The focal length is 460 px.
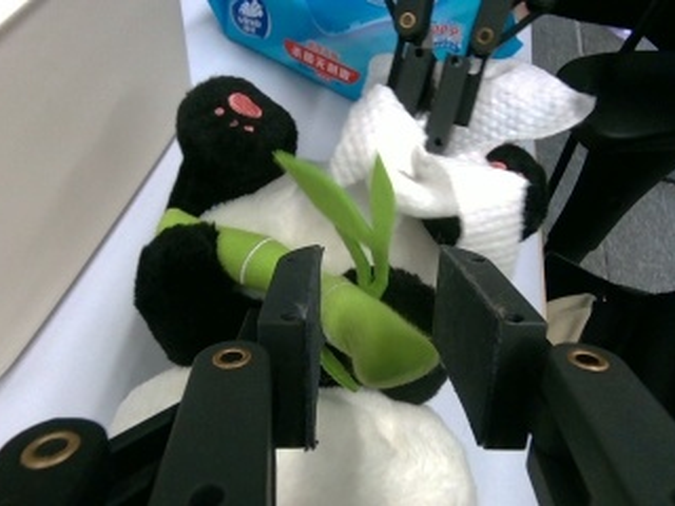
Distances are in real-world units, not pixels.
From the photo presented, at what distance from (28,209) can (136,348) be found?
0.091m

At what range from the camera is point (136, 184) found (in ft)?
0.929

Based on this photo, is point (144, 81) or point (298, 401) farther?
point (144, 81)

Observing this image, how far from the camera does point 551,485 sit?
0.211ft

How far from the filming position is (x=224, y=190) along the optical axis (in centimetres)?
17.7

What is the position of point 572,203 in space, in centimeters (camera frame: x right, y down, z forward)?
(26.5, -5.6, 51.3)

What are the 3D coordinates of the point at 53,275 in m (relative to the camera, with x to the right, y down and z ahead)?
(-0.146, 0.011, 0.235)

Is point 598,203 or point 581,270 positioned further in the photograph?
point 581,270

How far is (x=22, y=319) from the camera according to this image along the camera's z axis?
0.224 metres

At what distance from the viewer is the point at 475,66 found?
15.4 centimetres

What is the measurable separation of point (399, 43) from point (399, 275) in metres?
0.080

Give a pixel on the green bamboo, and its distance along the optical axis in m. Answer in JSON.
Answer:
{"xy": [357, 317], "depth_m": 0.134}

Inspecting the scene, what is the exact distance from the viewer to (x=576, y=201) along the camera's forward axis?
19.81 inches

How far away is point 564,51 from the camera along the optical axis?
1.504 meters

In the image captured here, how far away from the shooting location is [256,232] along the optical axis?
6.61 inches

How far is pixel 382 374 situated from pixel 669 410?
31.0cm

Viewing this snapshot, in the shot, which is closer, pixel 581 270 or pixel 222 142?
pixel 222 142

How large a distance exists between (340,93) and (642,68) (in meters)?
0.255
